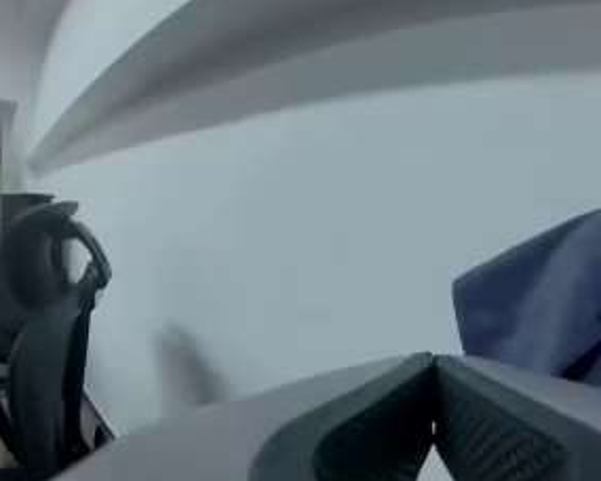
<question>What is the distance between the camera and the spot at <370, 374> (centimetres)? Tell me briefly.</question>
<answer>The spot at <370, 374> has a depth from the camera of 9.7 centimetres.</answer>
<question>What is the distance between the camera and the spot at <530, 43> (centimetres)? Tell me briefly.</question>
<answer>The spot at <530, 43> has a depth from the camera of 25.3 centimetres.</answer>
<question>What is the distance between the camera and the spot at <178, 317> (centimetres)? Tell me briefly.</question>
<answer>The spot at <178, 317> has a depth from the camera of 83.2 centimetres.</answer>
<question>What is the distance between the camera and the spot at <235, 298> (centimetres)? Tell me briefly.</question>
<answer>The spot at <235, 298> has a depth from the camera of 65.1 centimetres.</answer>
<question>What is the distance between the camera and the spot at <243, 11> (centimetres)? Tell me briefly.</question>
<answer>The spot at <243, 11> has a depth from the camera of 47.6 centimetres.</answer>
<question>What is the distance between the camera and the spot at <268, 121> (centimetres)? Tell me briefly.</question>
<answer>The spot at <268, 121> has a depth from the camera of 55.5 centimetres.</answer>
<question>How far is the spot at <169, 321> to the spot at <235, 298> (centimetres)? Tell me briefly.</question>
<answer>Taking depth into account, the spot at <169, 321> and the spot at <235, 298> are 32.3 centimetres apart.</answer>
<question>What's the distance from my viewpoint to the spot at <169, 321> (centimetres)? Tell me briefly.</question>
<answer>From where the picture was taken, the spot at <169, 321> is about 87.0 centimetres away.</answer>
